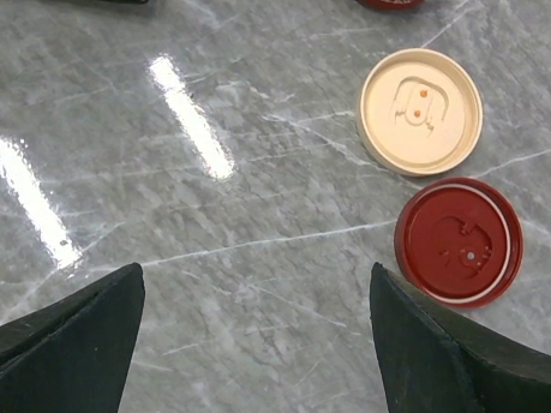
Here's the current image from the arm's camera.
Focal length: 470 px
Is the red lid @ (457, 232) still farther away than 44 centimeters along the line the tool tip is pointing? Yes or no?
no
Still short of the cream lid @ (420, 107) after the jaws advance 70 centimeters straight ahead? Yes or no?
no
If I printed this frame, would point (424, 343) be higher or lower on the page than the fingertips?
Point (424, 343) is lower in the frame.
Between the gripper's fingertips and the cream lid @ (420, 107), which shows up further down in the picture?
In the picture, the gripper's fingertips appear further down.
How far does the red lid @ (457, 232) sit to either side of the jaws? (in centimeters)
About 17.7 centimeters to the right, I think.
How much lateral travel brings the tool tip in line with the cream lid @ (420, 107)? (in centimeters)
That's 14.4 centimeters to the right.
